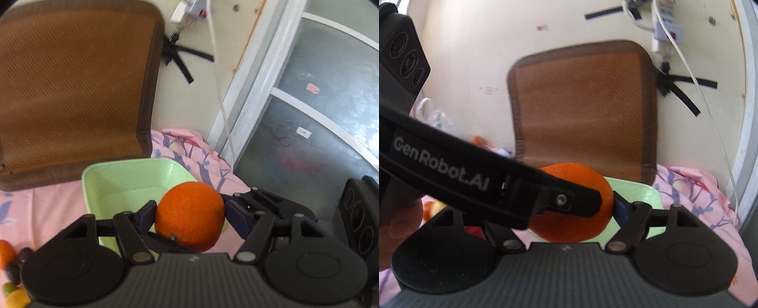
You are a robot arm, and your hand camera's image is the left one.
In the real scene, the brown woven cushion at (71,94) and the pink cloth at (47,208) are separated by one hundred ninety-eight millimetres, point to point.
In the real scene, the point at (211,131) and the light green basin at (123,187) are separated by three hundred eighty-two millimetres, point to point.
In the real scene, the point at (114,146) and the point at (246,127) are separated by three hundred sixty-two millimetres, point to point.
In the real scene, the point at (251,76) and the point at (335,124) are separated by two hundred eighty millimetres, point to point.
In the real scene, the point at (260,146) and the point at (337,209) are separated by two hundred eighty-eight millimetres, point to point.
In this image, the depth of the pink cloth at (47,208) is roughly one hundred eighty-seven millimetres.
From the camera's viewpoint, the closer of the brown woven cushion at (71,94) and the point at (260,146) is the brown woven cushion at (71,94).
